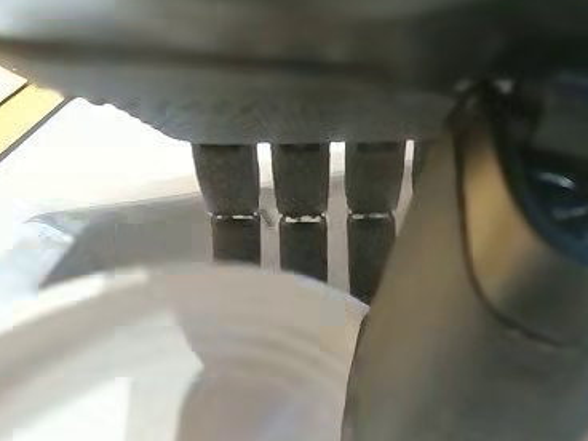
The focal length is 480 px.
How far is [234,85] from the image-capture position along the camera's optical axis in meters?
0.087

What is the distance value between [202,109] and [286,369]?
100 millimetres

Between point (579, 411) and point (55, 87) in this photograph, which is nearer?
point (579, 411)

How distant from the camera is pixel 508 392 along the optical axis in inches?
2.28

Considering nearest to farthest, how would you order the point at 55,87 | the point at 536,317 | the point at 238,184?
the point at 536,317 → the point at 55,87 → the point at 238,184

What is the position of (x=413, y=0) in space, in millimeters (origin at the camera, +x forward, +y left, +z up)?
(65, -15, 28)

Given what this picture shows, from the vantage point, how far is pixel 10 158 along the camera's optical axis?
48.3 cm

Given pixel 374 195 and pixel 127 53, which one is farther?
pixel 374 195

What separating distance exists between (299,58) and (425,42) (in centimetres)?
2.0

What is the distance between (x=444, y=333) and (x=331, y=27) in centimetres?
4.5

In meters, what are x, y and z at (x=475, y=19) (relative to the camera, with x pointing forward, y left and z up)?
(0.062, -0.023, 0.025)

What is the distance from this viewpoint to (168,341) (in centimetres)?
17.7

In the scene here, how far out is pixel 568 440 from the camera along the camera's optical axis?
0.069 m

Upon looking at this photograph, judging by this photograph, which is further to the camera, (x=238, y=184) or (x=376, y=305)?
(x=238, y=184)

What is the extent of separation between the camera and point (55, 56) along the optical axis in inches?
3.50

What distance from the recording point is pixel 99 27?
0.267 feet

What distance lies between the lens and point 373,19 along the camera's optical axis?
0.221 feet

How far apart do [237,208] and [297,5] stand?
0.262 ft

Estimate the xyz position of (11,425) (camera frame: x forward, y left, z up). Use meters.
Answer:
(0.170, 0.095, -0.070)

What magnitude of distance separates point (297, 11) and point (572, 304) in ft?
0.174

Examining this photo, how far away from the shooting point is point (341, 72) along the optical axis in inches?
2.96

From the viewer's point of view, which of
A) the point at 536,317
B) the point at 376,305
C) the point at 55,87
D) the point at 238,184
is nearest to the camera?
the point at 536,317

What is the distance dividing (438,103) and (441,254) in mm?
27
